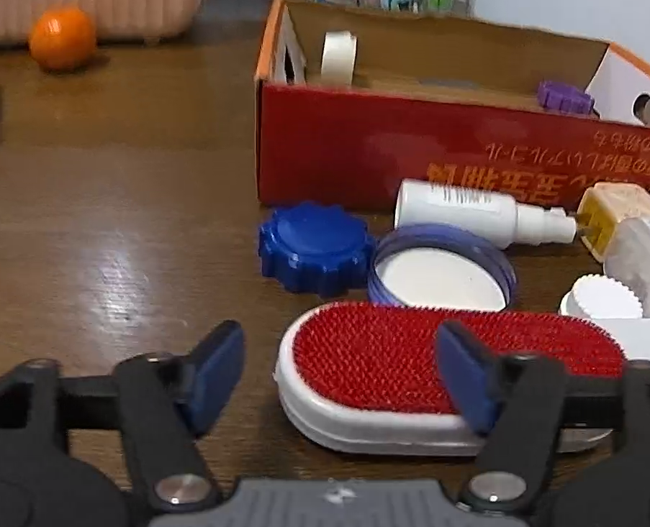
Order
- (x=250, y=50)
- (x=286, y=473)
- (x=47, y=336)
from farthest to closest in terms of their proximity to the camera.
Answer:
(x=250, y=50) → (x=47, y=336) → (x=286, y=473)

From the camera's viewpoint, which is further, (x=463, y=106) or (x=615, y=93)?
(x=615, y=93)

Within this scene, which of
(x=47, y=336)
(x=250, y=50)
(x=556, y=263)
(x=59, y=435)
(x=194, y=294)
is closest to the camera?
(x=59, y=435)

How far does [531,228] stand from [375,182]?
0.08 meters

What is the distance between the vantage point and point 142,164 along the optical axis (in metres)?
0.30

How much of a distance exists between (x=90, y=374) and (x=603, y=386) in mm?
168

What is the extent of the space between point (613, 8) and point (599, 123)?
1095 millimetres

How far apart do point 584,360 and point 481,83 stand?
1.167 ft

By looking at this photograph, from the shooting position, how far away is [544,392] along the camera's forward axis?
89mm

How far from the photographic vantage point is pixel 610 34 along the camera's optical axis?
41.97 inches

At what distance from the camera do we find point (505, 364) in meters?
0.11

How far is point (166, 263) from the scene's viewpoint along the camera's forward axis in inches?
9.33

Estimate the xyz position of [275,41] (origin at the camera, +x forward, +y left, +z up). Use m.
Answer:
(0.297, 0.030, 0.130)

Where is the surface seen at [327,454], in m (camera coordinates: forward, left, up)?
(0.170, 0.000, -0.064)

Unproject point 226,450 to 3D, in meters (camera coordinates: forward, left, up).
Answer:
(0.168, 0.032, -0.062)

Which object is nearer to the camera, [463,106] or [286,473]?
[286,473]

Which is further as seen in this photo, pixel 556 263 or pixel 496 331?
pixel 556 263

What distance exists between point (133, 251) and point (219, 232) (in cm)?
4.3

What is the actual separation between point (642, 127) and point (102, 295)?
0.938 feet

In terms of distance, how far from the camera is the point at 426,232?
9.88 inches

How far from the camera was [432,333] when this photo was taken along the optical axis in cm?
17.6

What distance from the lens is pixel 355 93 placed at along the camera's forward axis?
0.24 metres

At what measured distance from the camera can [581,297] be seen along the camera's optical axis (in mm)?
217
